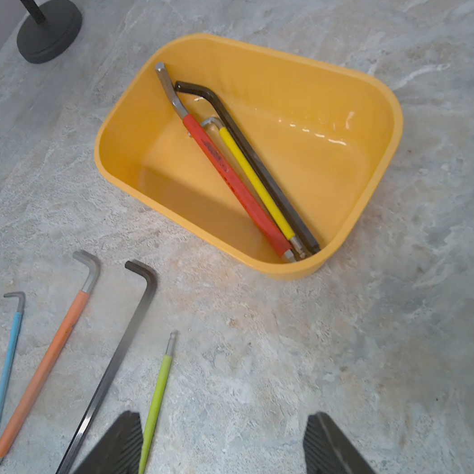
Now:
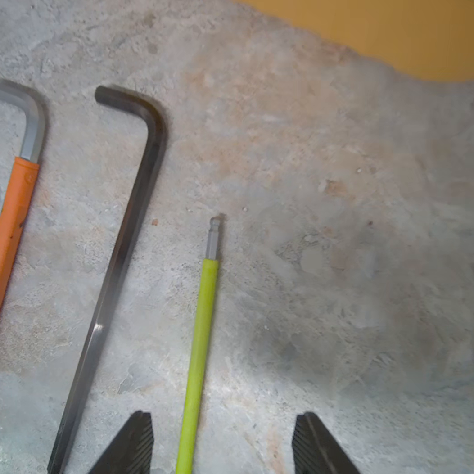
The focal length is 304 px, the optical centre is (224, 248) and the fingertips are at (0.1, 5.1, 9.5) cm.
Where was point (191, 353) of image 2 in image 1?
[150, 409]
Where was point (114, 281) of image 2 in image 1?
[116, 362]
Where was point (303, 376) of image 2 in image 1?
[210, 432]
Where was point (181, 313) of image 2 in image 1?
[148, 386]
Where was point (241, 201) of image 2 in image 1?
[188, 325]
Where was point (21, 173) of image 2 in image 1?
[80, 297]
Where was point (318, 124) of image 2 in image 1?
[228, 290]
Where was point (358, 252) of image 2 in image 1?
[243, 359]
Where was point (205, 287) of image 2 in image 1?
[163, 370]
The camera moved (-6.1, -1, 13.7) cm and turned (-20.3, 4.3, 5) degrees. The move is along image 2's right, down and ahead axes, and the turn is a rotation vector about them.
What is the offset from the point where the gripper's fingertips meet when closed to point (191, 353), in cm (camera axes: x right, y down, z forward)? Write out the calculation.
Same point in image 1: (150, 409)
Lens distortion: small, but non-square pixels can throw off triangulation
Depth by eye ≈ 15.3 cm
Right of the camera ≈ -1.6 cm
Down from the camera ≈ 4.9 cm
Offset = (right, down, depth) - fingertips = (-1.6, 4.9, 15.3) - (0.1, 5.1, 9.5) = (-1.7, -0.2, 5.8) cm
Between the fingers? no
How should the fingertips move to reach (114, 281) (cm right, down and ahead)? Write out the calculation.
Same point in image 1: (116, 362)
Lens distortion: small, but non-square pixels can throw off triangulation
Depth by eye ≈ 16.0 cm
Right of the camera = (x - centre x) · depth / focal length = (114 - 224) · 16.0 / 304 = -5.8 cm
Down from the camera = (y - centre y) · depth / focal length = (281 - 248) · 16.0 / 304 = 1.7 cm
Offset = (right, down, depth) - fingertips = (-5.8, 1.7, 16.0) - (0.1, 5.1, 9.5) = (-5.9, -3.4, 6.5) cm
Between the fingers? no
